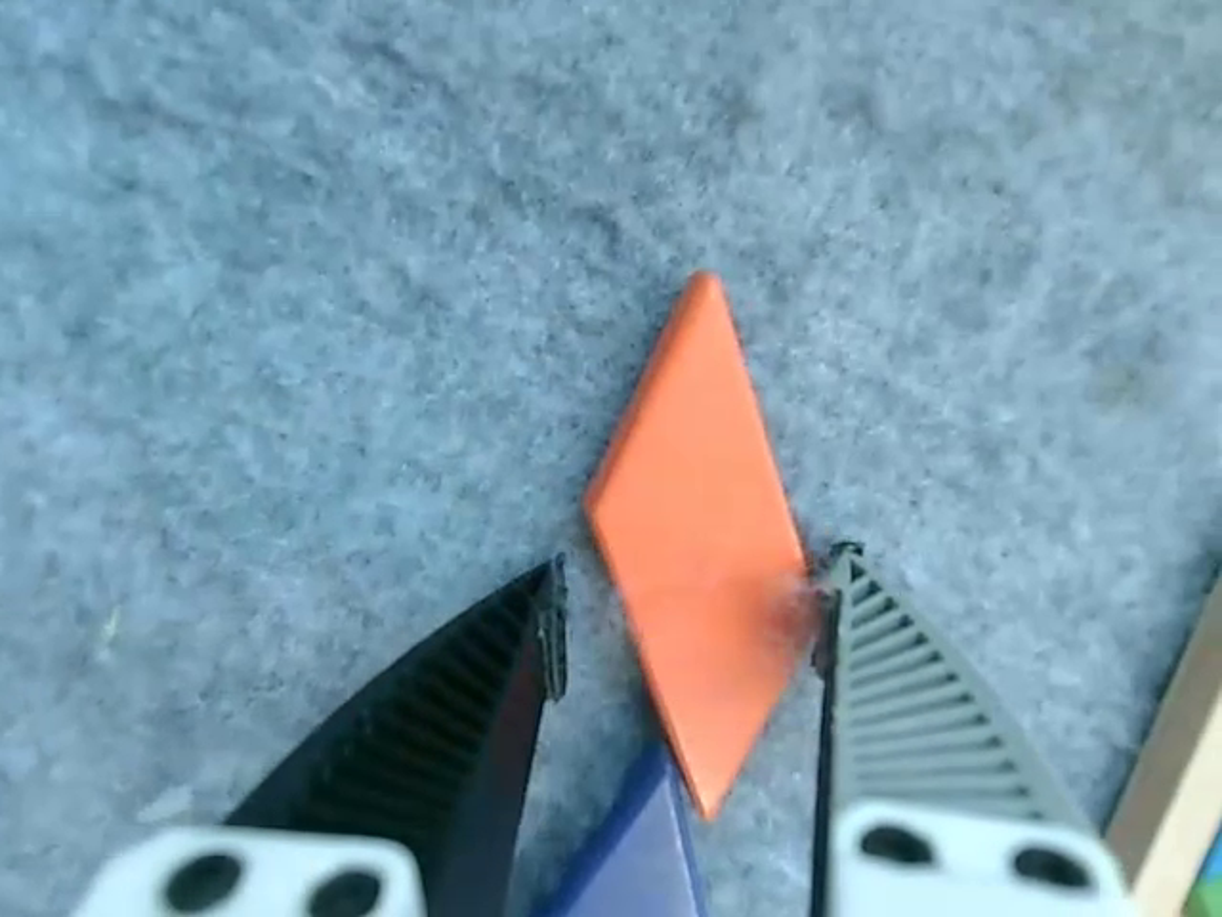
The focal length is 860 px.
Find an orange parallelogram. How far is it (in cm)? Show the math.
Pixel: (699, 537)
Opposite edges: (608, 576), (792, 518)
Size in the image = √((792 − 608)² + (576 − 518)²) = 193 px
True size ≈ 2.5 cm
Depth = focal length × true size / size in the image = 860 × 2.5 / 193 = 11.1 cm
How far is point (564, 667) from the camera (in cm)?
12.1
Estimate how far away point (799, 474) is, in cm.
12.1
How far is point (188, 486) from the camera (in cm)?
11.4
